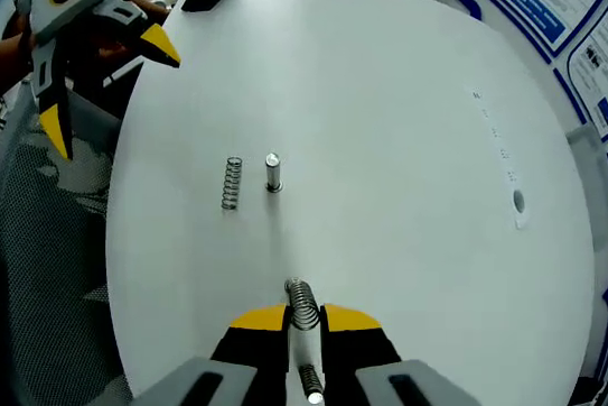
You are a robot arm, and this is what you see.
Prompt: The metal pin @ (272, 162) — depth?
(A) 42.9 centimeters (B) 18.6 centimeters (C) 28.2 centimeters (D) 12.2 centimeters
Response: B

